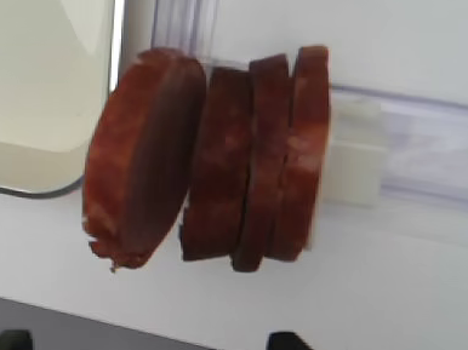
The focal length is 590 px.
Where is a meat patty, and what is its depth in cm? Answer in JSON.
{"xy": [138, 162], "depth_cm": 15.5}
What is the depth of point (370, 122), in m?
0.18
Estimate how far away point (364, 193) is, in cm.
16.3
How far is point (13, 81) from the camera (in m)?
0.22
